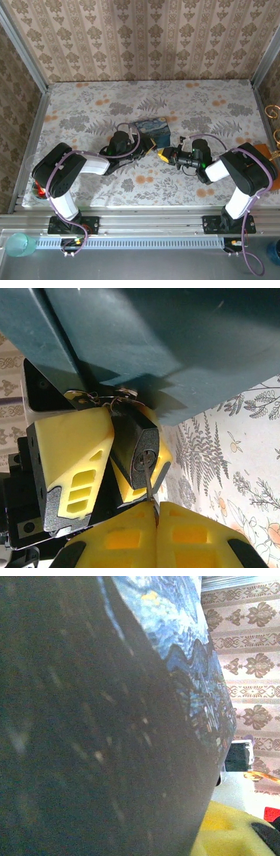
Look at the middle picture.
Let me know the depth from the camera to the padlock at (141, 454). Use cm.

Somewhere near 9.4 cm.

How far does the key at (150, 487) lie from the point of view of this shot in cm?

Its depth is about 9.9 cm.

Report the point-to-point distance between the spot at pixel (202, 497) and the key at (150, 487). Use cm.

About 18.2 cm apart.

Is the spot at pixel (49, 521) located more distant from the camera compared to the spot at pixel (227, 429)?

No.

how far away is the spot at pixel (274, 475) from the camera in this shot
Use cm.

13.1 cm, roughly.

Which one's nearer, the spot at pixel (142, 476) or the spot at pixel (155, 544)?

The closer one is the spot at pixel (155, 544).

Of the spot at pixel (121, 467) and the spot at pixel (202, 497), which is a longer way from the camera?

The spot at pixel (202, 497), by depth.

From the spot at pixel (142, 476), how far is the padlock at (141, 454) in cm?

Looks like 1.2 cm.

